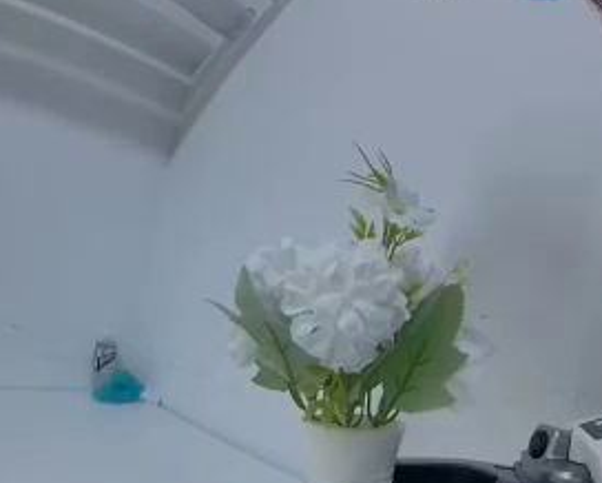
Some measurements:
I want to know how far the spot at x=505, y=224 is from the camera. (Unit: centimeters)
42.3cm
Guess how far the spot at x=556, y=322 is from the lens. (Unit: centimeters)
34.5cm
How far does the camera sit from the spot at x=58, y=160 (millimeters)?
821mm
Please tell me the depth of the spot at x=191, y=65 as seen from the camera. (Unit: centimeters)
113.2cm
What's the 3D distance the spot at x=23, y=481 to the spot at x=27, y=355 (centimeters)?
50.2cm
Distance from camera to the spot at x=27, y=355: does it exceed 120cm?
No
